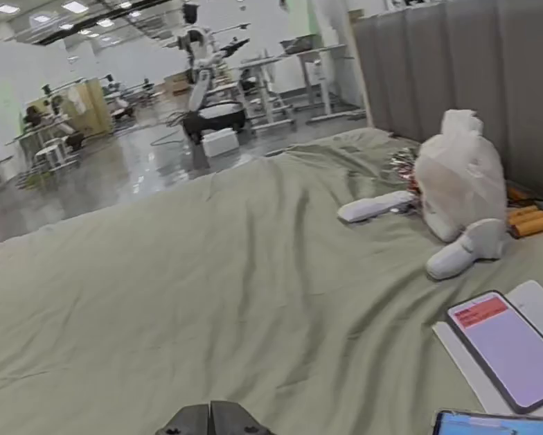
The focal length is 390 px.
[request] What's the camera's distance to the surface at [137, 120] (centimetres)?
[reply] Its depth is about 664.0 cm.
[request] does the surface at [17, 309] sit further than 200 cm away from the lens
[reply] no
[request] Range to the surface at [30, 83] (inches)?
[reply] Depth: 246.4 in.
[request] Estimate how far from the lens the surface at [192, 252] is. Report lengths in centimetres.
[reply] Around 73.3 cm.
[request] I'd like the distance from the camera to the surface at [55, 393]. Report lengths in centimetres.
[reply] Roughly 43.1 cm from the viewpoint.
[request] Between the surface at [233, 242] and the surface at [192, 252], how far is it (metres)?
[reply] Roughly 0.080 m in a straight line.
